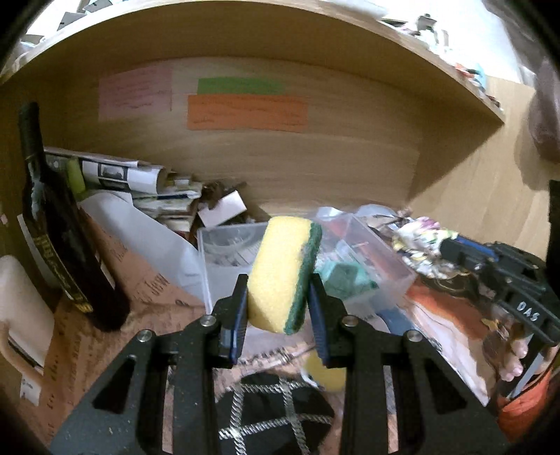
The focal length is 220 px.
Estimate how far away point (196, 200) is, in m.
0.304
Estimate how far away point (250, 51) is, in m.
0.237
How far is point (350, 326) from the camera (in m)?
0.076
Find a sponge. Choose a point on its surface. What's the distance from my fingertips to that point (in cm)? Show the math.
Where the fingertips would meet: pixel (279, 282), depth ~ 13.1 cm
Sponge: pixel (284, 261), depth ~ 10.7 cm
Ahead = object depth - fingertip depth = 10.7 - 13.1 = -2.4 cm
Right of the fingertips ~ 0.3 cm
Down from the fingertips ~ -1.7 cm
Distance = sqrt(ahead**2 + right**2 + down**2) = sqrt((-2.4)**2 + 0.3**2 + (-1.7)**2) = 3.0 cm
